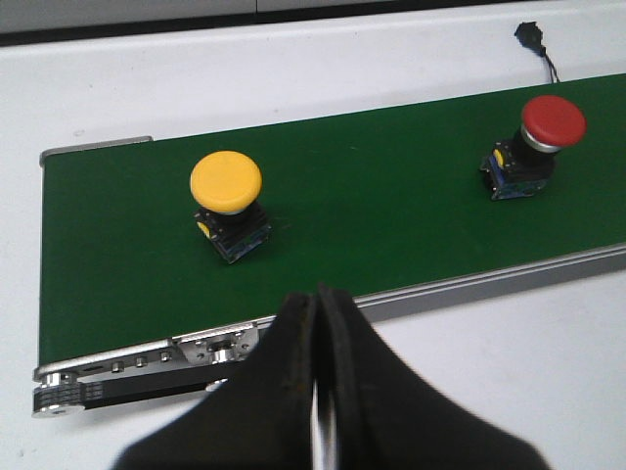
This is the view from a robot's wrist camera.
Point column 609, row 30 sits 0.54 m from the camera.
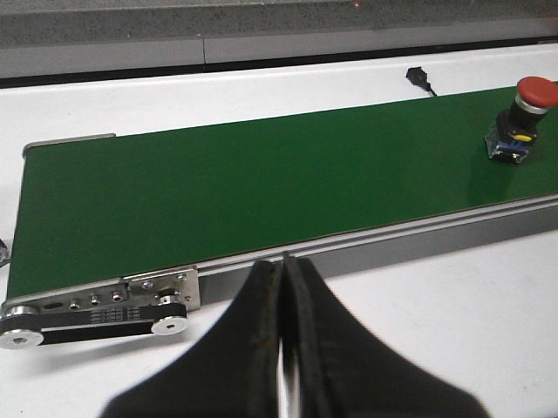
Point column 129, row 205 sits 0.35 m from the camera.
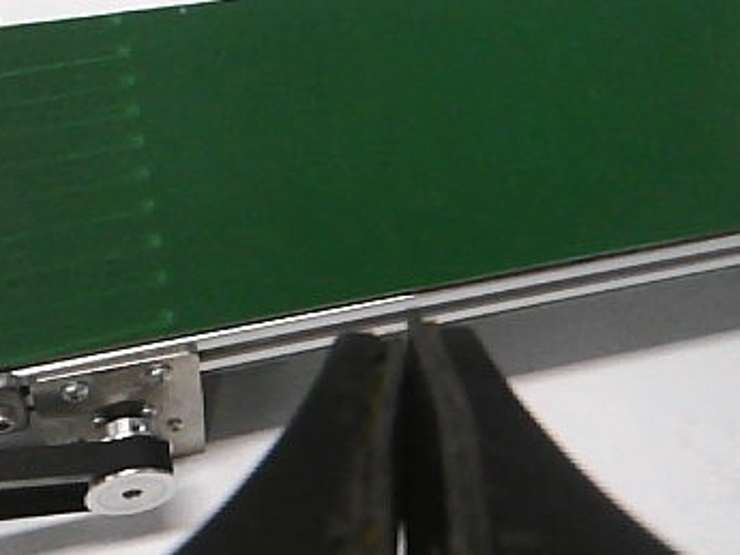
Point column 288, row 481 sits 0.09 m from the camera.
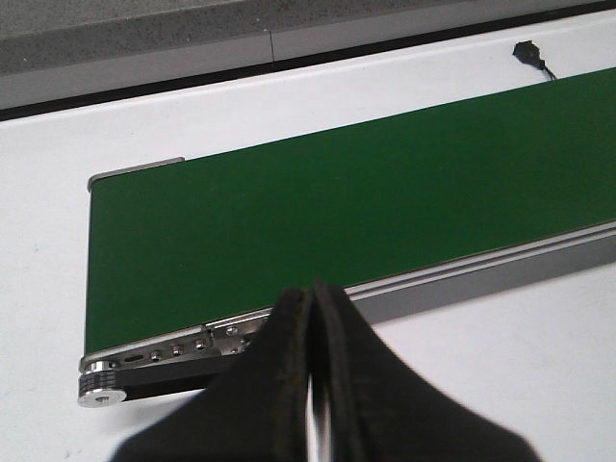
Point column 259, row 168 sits 0.38 m from the camera.
